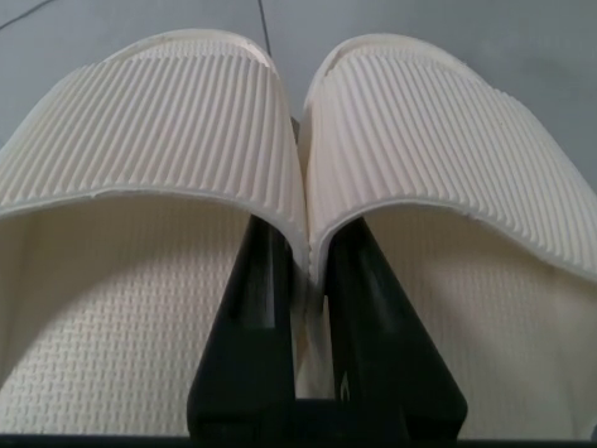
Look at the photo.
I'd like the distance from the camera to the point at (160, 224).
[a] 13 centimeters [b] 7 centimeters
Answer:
[a]
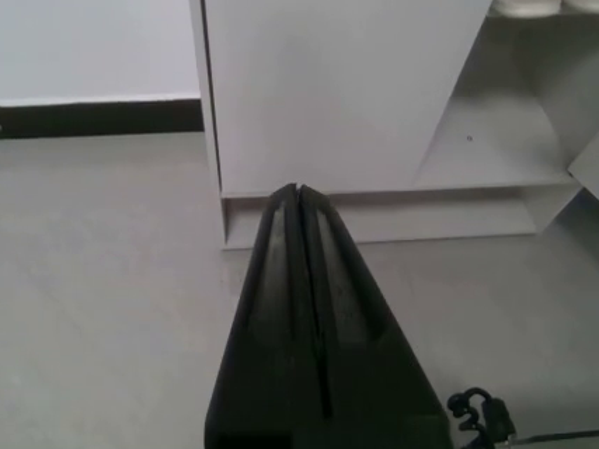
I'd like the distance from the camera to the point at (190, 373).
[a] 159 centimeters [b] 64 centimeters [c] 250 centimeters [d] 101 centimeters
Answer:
[b]
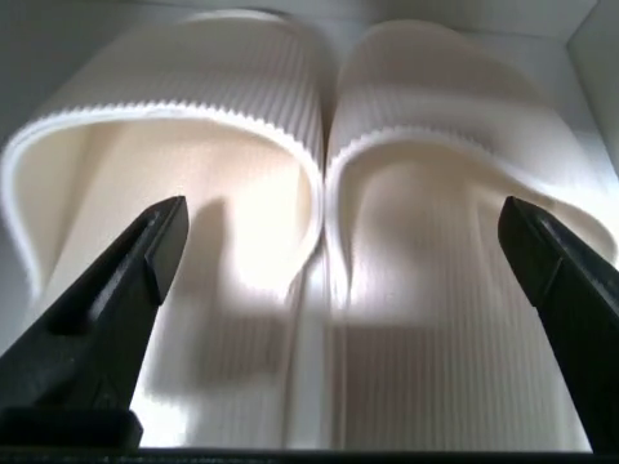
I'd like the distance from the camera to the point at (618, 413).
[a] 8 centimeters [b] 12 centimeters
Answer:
[a]
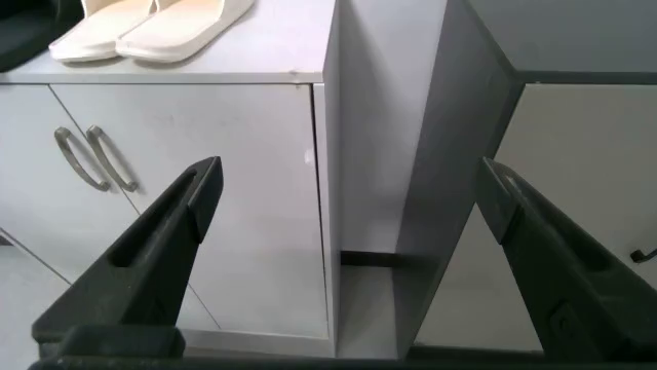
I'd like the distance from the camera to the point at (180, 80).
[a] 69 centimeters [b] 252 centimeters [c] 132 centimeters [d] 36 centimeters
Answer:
[d]
